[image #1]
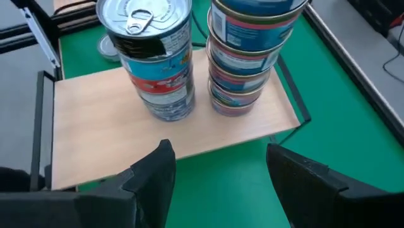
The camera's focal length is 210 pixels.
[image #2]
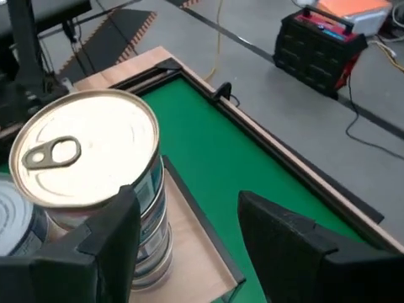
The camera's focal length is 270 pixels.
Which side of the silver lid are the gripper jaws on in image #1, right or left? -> Right.
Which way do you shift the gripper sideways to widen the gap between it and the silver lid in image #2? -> Right.
